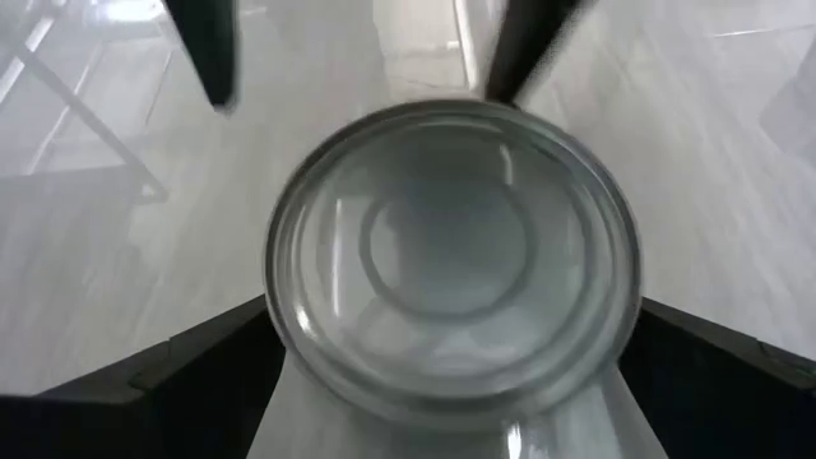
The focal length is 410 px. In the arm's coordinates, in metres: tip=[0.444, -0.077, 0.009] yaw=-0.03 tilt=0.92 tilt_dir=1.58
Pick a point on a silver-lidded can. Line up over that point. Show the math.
Silver-lidded can: at (451, 263)
Spot straight below the gripper: (449, 306)
Offset right in the image ≈ 0.000 m
Offset up in the image ≈ 0.001 m
Image right, in the arm's axes = (cos(yaw), sin(yaw)) = (cos(-0.03), sin(-0.03)) = (1.000, -0.030)
Image up, in the arm's axes = (-sin(yaw), cos(yaw)) = (0.030, 1.000)
Move = offset right * image right + offset up * image up = 0.000 * (1.000, -0.030) + 0.001 * (0.030, 1.000) = (0.000, 0.001) m
Target = tip + move = (0.444, -0.077) + (0.000, 0.001) = (0.444, -0.076) m
Distance to move = sqrt(0.000^2 + 0.001^2) = 0.001 m
Lined up already (within 0.02 m)? 0.001 < 0.02, so yes
